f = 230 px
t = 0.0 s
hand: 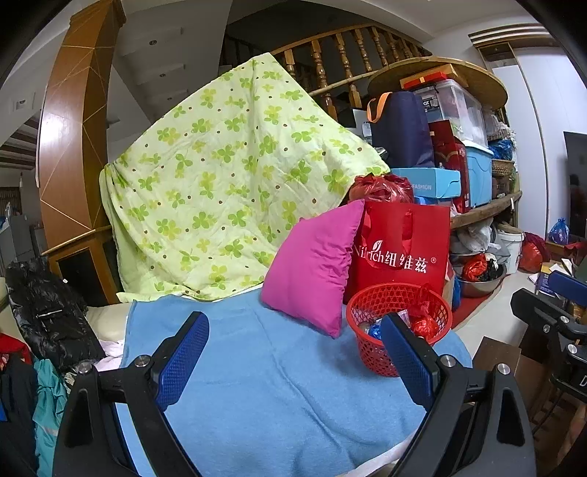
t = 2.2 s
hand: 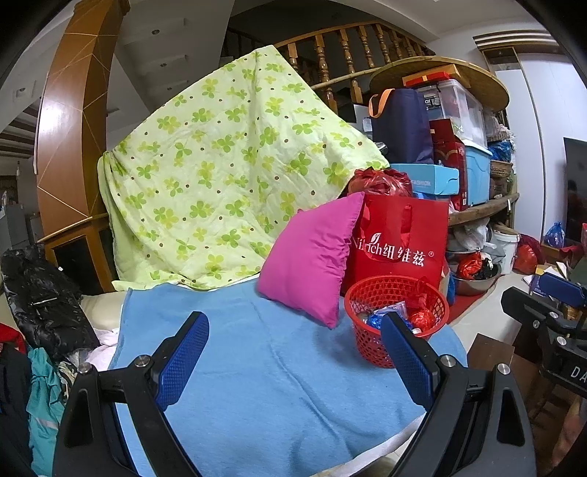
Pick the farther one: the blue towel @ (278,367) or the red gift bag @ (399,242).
the red gift bag

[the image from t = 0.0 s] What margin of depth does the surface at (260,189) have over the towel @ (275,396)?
664 millimetres

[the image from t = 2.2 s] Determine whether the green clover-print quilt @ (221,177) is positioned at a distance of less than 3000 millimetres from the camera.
yep

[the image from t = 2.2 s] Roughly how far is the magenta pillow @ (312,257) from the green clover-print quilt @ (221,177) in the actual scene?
777 millimetres

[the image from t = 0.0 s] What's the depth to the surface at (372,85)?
1054 millimetres

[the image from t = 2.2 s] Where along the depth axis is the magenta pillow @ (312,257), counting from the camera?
633 millimetres

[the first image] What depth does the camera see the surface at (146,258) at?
1031 millimetres

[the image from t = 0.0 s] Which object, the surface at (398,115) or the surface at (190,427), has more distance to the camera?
the surface at (398,115)

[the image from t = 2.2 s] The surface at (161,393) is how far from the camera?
61 millimetres

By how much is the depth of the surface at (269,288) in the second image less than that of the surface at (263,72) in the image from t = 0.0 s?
286 millimetres

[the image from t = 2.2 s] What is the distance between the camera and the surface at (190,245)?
1045 millimetres

